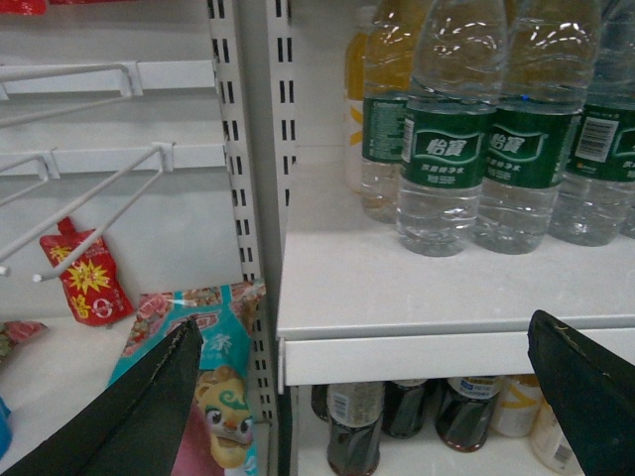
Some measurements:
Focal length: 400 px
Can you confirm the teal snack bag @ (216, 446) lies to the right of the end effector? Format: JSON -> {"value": false}
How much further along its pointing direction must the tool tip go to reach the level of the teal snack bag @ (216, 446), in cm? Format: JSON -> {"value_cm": 16.9}
